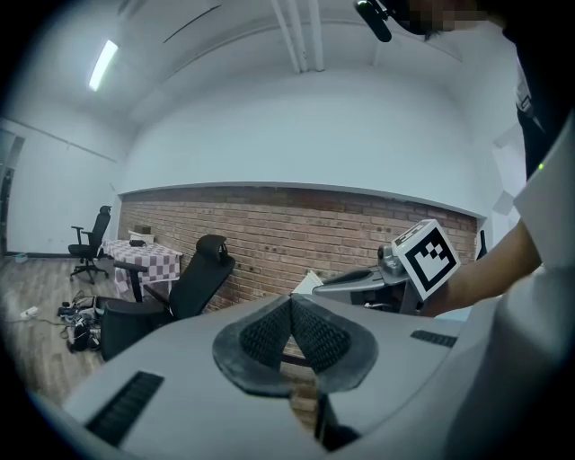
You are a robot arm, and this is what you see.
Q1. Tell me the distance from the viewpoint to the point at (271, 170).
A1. Along the camera's viewing axis, the point at (271, 170) is 88.1 centimeters out.

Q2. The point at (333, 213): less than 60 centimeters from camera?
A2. No.

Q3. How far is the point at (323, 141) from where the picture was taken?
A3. The z-distance from the camera to the point at (323, 141) is 82.5 centimeters.

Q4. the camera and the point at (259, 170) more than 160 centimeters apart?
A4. No.

